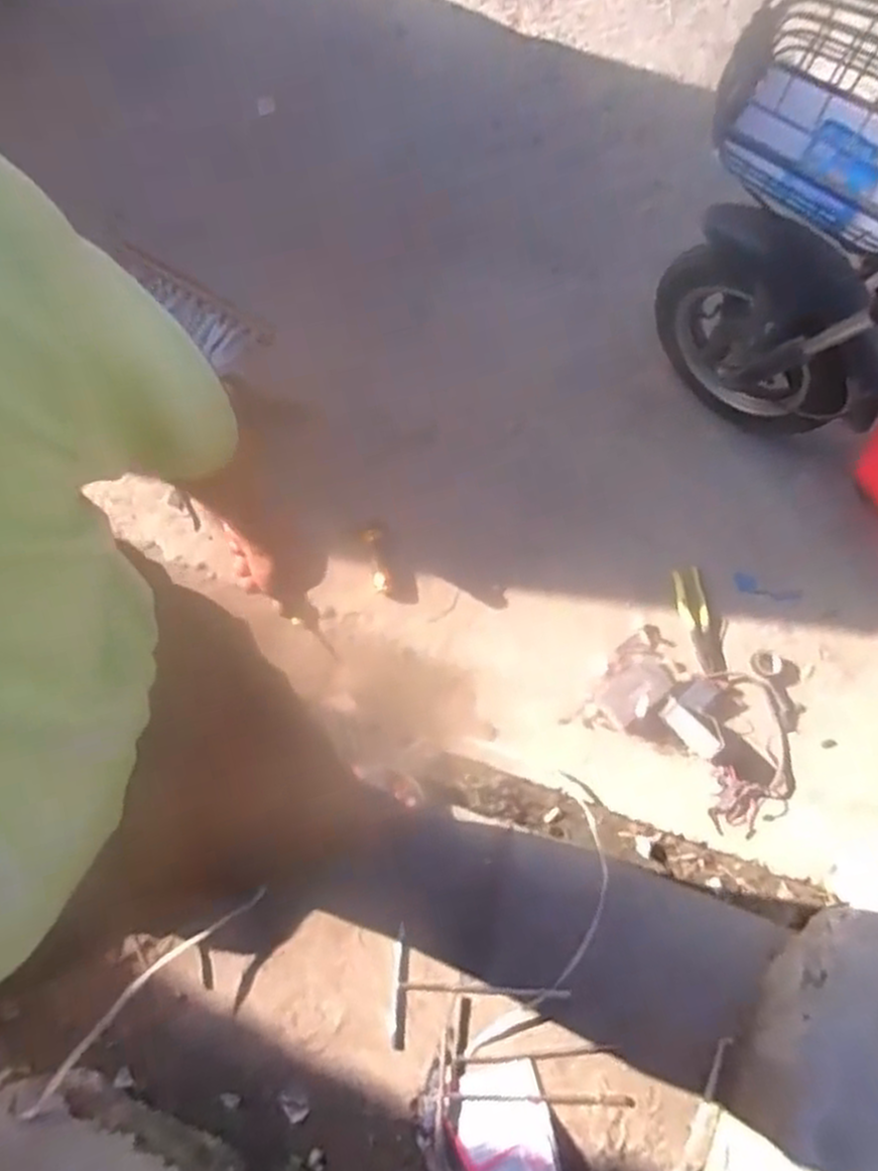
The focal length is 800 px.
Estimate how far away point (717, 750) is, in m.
1.361
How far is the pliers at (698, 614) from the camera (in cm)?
148.9
